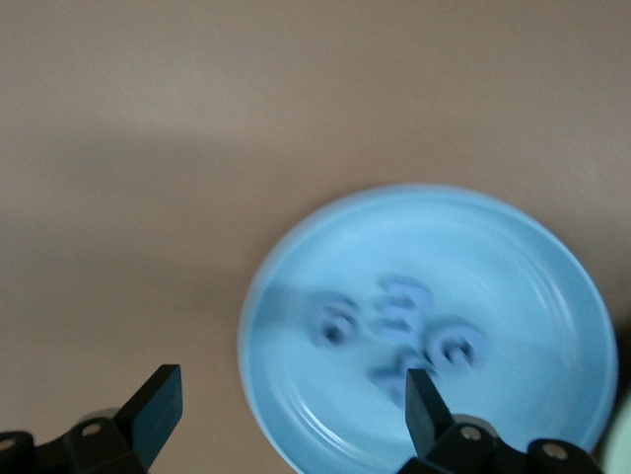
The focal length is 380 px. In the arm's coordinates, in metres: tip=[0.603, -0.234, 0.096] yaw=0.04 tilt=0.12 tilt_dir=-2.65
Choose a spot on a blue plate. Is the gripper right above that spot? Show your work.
Blue plate: pixel (551, 296)
Where the gripper would land: (316, 321)
Offset right in the image ≈ 0.140 m
Offset up in the image ≈ 0.018 m
Image right, in the arm's axes = (cos(yaw), sin(yaw)) = (cos(0.04), sin(0.04)) = (0.999, 0.040)
Image up, in the arm's axes = (-sin(yaw), cos(yaw)) = (-0.040, 0.999)
Move = offset right · image right + offset up · image up = 0.140 · (0.999, 0.040) + 0.018 · (-0.040, 0.999) = (0.139, 0.024) m
New position = tip + move = (0.603, -0.234) + (0.139, 0.024) = (0.742, -0.210) m
Distance to move = √(0.139² + 0.024²) = 0.141 m
Lined up (within 0.02 m)? 0.141 ≥ 0.02, so no
